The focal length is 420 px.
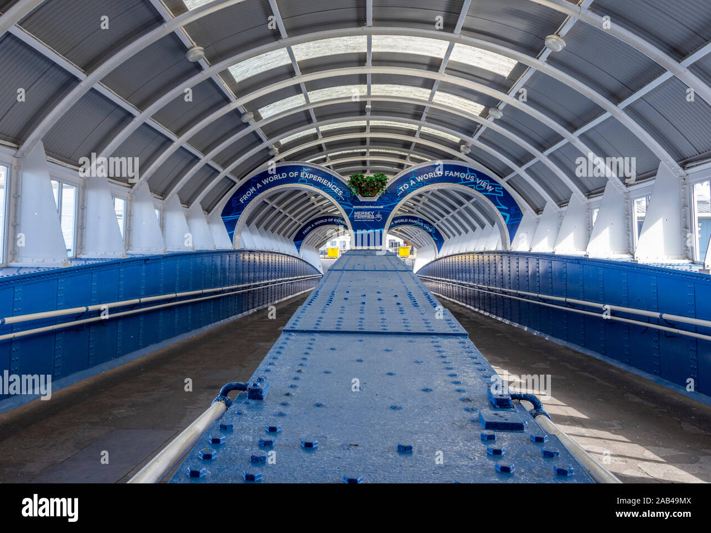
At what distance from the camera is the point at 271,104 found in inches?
674

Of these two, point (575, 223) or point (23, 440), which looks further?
point (575, 223)

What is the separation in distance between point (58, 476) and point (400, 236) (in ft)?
186

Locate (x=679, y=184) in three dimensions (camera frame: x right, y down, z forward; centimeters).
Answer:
(875, -221, 1123)

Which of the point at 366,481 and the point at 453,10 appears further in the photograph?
the point at 453,10

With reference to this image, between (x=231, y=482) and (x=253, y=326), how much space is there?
12253 mm

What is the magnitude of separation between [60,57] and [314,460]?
36.0 feet

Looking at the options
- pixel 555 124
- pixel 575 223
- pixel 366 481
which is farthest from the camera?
pixel 575 223

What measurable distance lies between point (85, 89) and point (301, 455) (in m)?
11.3

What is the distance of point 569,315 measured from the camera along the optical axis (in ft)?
33.7

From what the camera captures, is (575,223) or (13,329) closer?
(13,329)

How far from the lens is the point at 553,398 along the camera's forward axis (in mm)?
6556

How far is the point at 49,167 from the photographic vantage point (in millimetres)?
10624

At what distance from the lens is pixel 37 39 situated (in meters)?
8.40

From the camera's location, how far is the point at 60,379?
6673mm

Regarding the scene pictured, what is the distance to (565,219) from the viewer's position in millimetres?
17265

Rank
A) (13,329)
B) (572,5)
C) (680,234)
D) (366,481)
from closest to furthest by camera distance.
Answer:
(366,481) < (13,329) < (572,5) < (680,234)

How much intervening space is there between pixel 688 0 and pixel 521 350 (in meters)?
7.85

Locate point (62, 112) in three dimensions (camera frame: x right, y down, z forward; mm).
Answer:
(-6809, -3565, 9669)

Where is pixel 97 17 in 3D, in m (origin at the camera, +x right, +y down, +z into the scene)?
(-5.58, -5.39, 9.02)

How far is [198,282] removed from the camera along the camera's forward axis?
38.4 feet

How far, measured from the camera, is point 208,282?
12.5 m

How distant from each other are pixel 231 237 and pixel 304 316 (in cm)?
1871
